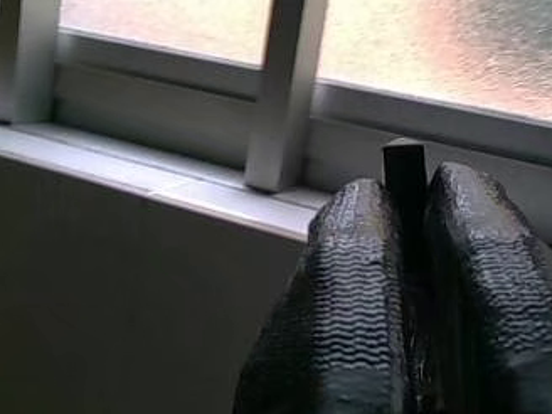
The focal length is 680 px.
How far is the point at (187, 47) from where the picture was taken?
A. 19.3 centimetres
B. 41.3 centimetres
B
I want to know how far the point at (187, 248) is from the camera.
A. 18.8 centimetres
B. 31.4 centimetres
B
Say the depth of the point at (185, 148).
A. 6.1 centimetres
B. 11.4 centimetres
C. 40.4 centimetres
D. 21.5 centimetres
C
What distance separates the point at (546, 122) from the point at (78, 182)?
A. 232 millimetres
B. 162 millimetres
A
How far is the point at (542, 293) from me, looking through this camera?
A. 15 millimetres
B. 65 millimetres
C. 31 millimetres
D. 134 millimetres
B
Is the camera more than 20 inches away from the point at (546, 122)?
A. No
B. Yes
A
